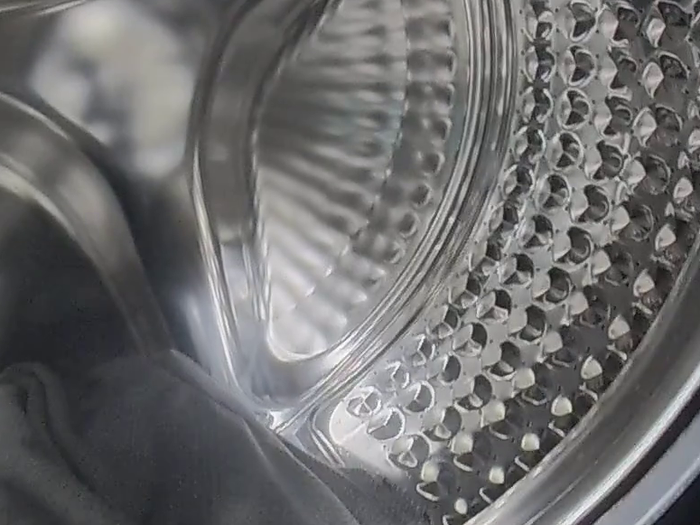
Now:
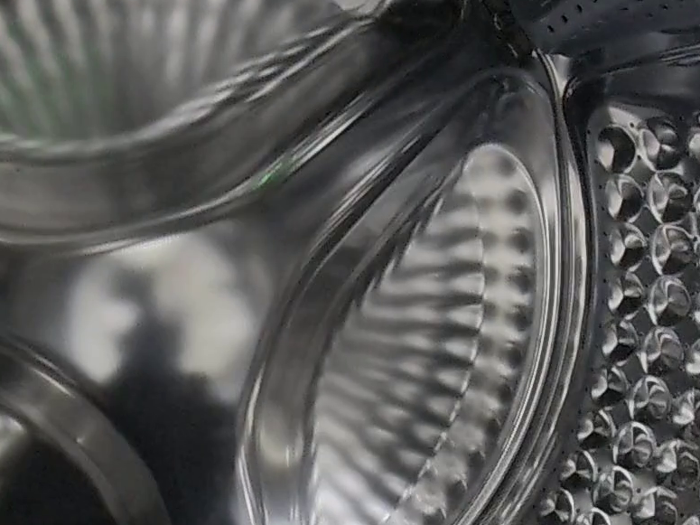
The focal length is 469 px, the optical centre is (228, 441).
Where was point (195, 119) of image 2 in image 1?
out of view
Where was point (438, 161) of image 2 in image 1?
out of view
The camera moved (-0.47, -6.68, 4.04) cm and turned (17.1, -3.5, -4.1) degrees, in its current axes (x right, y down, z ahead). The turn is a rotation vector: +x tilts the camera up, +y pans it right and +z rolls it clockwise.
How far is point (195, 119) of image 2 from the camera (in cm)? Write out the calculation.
Match in image 1: out of view, so can't triangulate
Depth by eye ≈ 16.4 cm
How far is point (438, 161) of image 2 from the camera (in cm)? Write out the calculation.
Match in image 1: out of view, so can't triangulate
Depth by eye ≈ 20.1 cm
